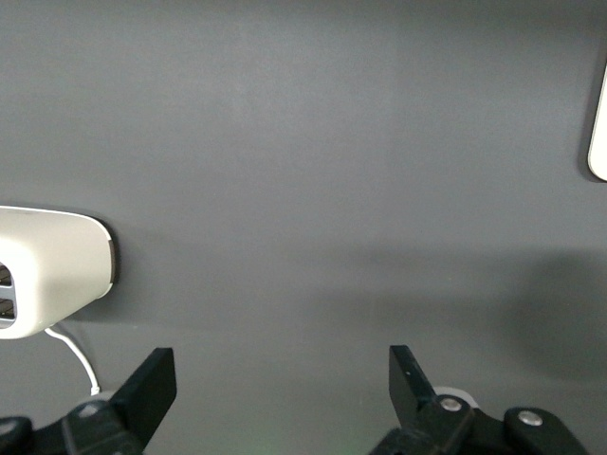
If I'm looking through this camera, how far away is the spot at [496, 249] (centimetres)? No need to be exact. -> From the viewpoint of this photo, the spot at [496, 249] is 53 centimeters away.
Could you estimate how far the spot at [33, 315] is from the camera (centimetres)? No need to be exact. -> The picture puts the spot at [33, 315] at a depth of 43 centimeters.
Estimate the distance from the camera to the spot at [456, 163]. Give it in centimetres. No need to be exact. -> The camera depth at the spot at [456, 163] is 51 centimeters.
How far does the spot at [186, 60] lie from the point of view of this shot (centimetres)? No need to be exact. -> The spot at [186, 60] is at a depth of 51 centimeters.
What's the distance to the spot at [83, 133] from the camera position (centimetres)? No need to be exact. -> Judging by eye, the spot at [83, 133] is 54 centimeters from the camera.
What's the distance to the spot at [235, 120] from the camera position (centimetres)? No need to be exact. -> Seen from the camera, the spot at [235, 120] lies at a depth of 52 centimeters.
Depth estimate for the spot at [439, 330], please. Give it in centimetres. No need to be exact. -> Looking through the camera, the spot at [439, 330] is about 57 centimeters away.
